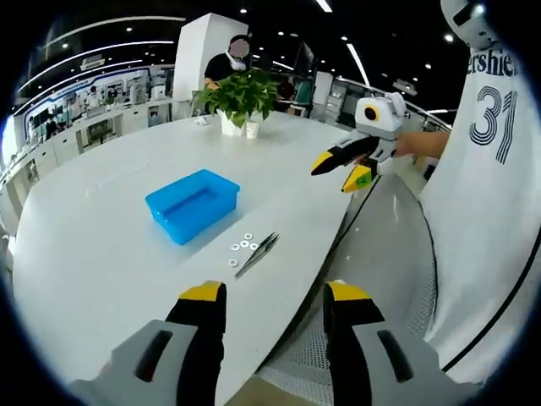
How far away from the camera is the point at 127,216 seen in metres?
0.29

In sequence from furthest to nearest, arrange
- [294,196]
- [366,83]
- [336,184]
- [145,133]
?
[366,83]
[145,133]
[336,184]
[294,196]

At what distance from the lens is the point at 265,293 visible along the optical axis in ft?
0.78

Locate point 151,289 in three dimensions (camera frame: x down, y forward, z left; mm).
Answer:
(127, 198, 182)

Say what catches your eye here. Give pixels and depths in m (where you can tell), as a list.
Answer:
- washers (244, 244): 0.309 m
- numbered jersey (490, 169)

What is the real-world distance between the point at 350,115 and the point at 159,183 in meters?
6.16

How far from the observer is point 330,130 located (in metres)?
1.40

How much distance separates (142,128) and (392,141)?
291.1 cm

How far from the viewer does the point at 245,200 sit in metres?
0.41

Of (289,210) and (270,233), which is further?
(289,210)

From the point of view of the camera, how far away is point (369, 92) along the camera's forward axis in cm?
432.6

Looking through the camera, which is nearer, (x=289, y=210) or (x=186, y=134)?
(x=289, y=210)

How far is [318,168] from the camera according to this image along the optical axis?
25.9 cm

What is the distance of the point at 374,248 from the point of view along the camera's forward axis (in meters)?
0.27

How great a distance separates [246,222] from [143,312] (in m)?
0.26

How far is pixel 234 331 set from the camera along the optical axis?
18.5 cm

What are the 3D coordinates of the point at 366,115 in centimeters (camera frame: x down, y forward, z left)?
(-14.3, 23.2, -14.8)

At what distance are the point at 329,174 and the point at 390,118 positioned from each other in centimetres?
41.3
